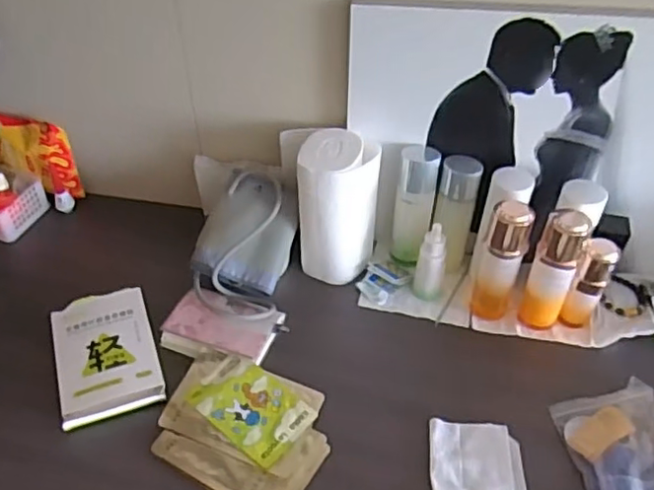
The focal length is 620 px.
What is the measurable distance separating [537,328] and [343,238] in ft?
0.837

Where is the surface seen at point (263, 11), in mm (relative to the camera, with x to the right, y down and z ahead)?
(-76, -276, 734)

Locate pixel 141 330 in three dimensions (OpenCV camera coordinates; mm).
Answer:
(-233, 108, 762)

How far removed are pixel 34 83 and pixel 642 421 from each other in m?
0.863

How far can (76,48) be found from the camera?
815 mm

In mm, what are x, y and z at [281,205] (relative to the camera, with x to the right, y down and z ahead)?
(-60, -51, 805)

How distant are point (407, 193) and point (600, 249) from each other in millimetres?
221

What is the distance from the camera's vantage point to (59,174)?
0.919 metres

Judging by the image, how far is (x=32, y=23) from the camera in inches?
31.19

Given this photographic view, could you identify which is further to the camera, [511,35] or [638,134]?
[638,134]

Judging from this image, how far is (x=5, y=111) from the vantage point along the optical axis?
0.890 m

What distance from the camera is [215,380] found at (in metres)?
0.715

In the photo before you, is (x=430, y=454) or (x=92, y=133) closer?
(x=430, y=454)

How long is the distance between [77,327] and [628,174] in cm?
94.3

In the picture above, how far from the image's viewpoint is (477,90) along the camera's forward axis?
0.724 metres

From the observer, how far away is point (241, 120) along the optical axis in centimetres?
83.5

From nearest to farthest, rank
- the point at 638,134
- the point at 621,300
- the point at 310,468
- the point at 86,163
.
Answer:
the point at 310,468, the point at 621,300, the point at 86,163, the point at 638,134

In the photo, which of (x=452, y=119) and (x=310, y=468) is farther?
(x=452, y=119)

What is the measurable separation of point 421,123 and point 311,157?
136 millimetres

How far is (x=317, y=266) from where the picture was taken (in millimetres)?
834

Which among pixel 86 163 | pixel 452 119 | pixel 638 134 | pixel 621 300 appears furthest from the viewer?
pixel 638 134

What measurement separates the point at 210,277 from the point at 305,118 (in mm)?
238

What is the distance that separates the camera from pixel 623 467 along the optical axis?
0.641m
